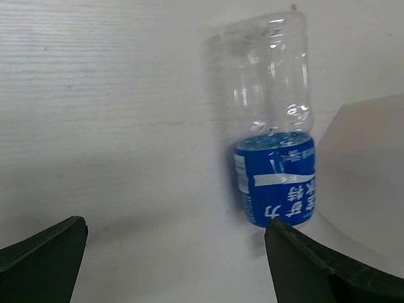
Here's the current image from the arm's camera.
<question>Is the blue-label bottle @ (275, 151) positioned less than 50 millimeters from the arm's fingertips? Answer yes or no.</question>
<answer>No</answer>
